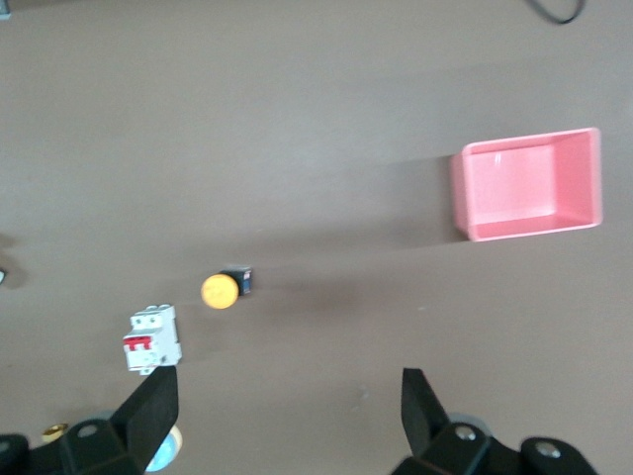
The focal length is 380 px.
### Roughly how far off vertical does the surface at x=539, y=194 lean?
About 89°

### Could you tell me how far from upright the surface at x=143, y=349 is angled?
About 74°

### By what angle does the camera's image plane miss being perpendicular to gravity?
About 7°

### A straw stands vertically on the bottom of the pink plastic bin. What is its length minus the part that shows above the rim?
About 0.066 m

